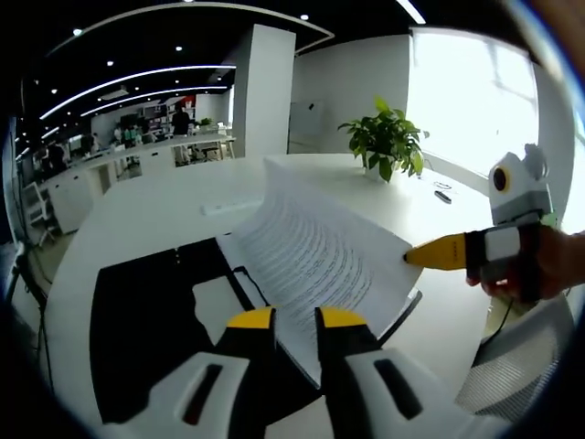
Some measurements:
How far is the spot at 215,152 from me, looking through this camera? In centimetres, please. 382.9
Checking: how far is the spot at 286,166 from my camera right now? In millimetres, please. 875
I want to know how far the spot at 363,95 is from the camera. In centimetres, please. 225.8
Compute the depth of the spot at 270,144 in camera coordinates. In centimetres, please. 285.1
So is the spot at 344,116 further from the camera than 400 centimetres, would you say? nope
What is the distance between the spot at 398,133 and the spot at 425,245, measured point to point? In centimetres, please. 74.0
